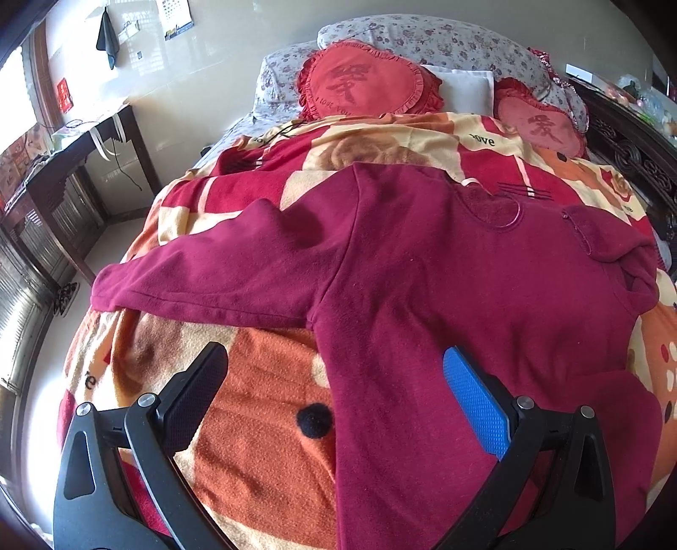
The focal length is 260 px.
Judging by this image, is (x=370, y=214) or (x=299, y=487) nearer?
(x=299, y=487)

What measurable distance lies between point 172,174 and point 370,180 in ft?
5.444

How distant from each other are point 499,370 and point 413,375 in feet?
0.253

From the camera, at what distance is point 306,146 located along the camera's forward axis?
0.371 m

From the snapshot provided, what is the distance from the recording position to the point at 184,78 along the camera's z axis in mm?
889

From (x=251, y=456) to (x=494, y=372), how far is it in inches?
8.04

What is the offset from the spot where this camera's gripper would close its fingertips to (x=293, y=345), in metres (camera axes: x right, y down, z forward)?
(-0.034, 0.023, 0.081)

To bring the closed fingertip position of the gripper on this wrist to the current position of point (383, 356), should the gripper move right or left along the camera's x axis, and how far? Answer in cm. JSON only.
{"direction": "right", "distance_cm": 3.7}

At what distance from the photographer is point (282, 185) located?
29.8 cm

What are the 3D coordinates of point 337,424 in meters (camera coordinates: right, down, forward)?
(0.002, 0.107, 0.165)

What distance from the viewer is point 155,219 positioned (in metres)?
0.331

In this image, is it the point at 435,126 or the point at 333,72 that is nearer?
the point at 435,126

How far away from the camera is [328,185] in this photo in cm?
27.2

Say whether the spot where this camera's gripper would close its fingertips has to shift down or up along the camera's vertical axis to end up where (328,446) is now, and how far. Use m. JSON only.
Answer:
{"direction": "down", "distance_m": 0.088}

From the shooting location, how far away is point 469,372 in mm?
83

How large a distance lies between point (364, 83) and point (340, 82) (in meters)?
0.074

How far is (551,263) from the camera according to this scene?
0.197m

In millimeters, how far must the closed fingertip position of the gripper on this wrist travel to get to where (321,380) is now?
86

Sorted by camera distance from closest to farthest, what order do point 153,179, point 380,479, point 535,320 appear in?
1. point 380,479
2. point 535,320
3. point 153,179

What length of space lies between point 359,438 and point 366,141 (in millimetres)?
380

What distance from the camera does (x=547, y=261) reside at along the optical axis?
19.8 centimetres

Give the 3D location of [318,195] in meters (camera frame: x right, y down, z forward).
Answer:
(-0.018, -0.087, 0.272)

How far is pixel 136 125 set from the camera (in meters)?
1.036

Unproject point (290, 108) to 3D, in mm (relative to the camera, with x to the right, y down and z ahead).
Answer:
(-153, -583, 759)

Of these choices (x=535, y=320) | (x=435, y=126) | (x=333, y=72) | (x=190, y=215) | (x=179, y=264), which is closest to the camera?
(x=535, y=320)

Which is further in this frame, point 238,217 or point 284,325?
point 238,217

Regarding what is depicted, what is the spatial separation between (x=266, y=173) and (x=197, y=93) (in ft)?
4.031
